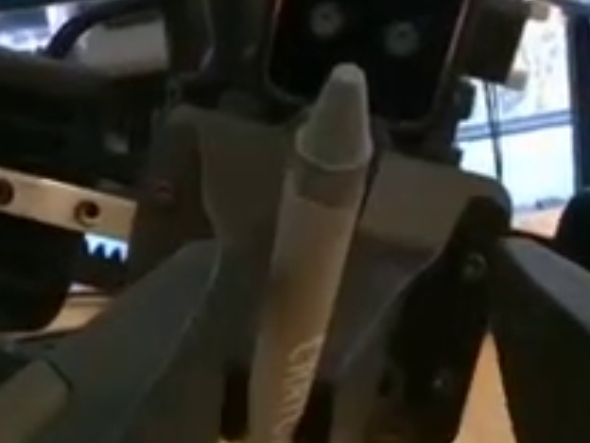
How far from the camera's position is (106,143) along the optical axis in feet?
0.716

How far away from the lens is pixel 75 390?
2.76 inches

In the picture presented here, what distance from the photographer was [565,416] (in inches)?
3.47

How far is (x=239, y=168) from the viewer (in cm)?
19.7

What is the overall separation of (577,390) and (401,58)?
0.132 m

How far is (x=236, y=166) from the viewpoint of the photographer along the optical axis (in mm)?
198

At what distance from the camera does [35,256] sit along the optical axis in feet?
0.738

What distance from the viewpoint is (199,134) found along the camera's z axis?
20.0cm

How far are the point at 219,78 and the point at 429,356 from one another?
0.081 metres

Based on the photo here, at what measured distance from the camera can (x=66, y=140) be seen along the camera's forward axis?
218 millimetres

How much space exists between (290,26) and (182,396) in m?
0.139

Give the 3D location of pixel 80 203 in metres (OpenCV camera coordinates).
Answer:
(-0.051, -0.005, 0.218)

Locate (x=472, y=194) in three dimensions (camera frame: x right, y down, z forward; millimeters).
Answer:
(36, -6, 186)

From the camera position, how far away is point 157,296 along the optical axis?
0.288ft

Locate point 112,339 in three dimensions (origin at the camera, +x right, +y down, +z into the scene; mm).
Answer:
(-15, 10, 79)
